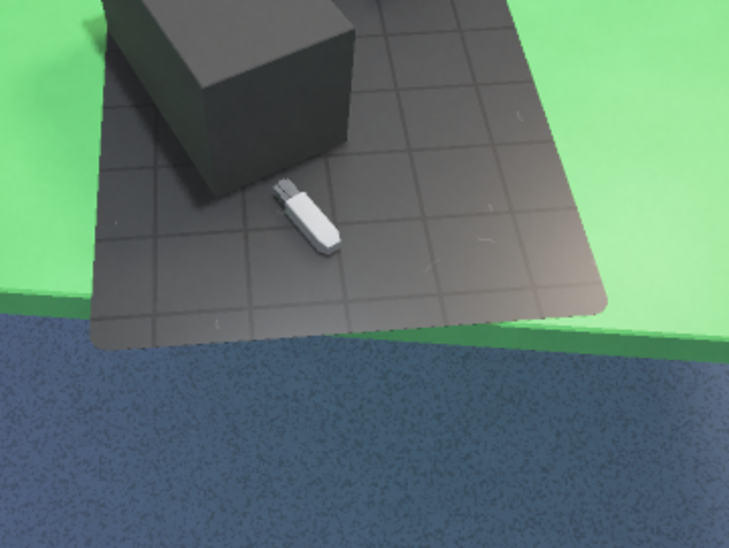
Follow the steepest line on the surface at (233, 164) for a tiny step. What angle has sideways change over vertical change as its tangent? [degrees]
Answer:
0 deg
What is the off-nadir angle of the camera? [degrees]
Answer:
33 deg
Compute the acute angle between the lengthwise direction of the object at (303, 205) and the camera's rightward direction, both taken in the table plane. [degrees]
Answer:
53 deg
